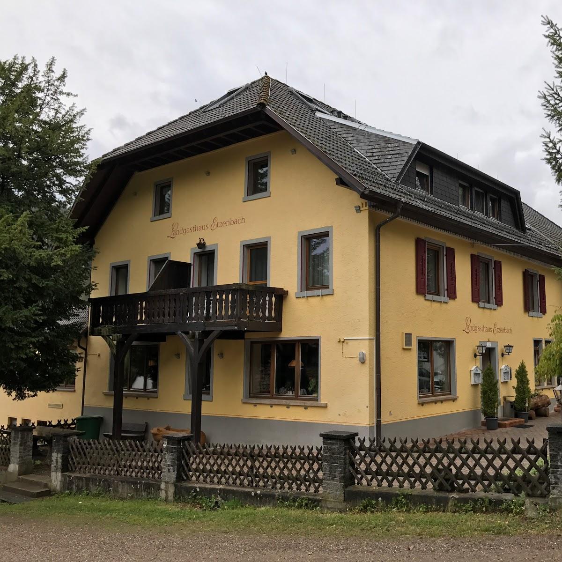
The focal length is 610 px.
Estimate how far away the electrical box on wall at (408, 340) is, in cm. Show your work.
Endpoints: (407, 332), (407, 349)
Real size ~ 38.0 cm
Apparent size = 349 - 332 = 17 px
Depth = focal length * real size / apparent size = 610 * 38.0 / 17 = 1363.5 cm
